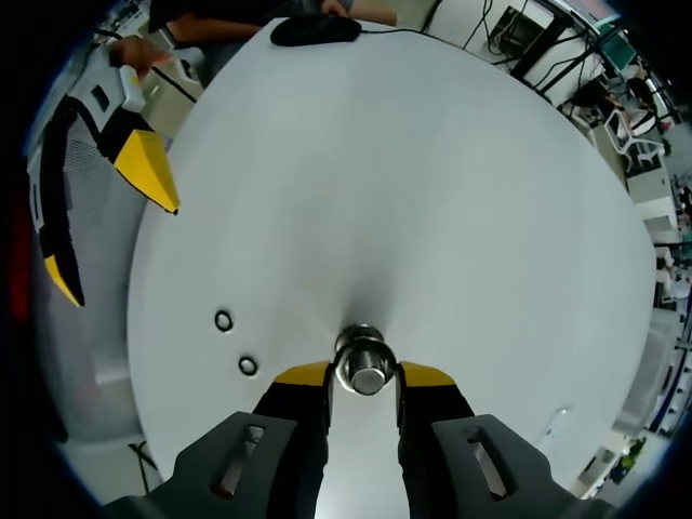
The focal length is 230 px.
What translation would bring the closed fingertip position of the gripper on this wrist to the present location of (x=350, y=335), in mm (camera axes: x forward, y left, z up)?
(29, 7, 12)

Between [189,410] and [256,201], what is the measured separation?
0.22 metres

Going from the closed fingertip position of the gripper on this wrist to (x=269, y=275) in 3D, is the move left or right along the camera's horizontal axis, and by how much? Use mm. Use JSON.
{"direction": "left", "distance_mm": 66}

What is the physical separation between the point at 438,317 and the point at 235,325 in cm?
15.8

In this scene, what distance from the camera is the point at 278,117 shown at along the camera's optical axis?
16.4 cm

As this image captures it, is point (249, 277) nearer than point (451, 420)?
No

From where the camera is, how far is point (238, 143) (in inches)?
6.38

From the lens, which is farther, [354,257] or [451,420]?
[354,257]

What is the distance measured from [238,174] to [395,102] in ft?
0.50

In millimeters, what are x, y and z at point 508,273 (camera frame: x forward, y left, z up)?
(169, -135, -8)

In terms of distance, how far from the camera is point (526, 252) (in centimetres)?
17.0

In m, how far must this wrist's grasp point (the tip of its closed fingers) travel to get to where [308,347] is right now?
0.05

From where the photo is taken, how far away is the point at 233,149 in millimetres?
162

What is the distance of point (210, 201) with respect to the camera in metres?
0.16

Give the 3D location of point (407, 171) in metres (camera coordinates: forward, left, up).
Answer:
(0.167, -0.041, 0.072)

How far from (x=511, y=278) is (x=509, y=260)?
0.02 metres

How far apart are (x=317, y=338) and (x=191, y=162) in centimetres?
19.5

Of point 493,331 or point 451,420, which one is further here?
point 493,331

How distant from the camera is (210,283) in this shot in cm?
15.8

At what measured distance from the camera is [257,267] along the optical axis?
16.0 cm

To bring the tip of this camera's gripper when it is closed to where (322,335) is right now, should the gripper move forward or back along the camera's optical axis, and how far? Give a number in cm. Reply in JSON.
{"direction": "forward", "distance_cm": 3.5}

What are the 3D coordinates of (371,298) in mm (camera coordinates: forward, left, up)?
(163, -12, -25)

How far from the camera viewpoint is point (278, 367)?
15.9 cm

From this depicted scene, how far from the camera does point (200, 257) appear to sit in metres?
0.16

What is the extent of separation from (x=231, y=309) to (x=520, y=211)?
265 millimetres
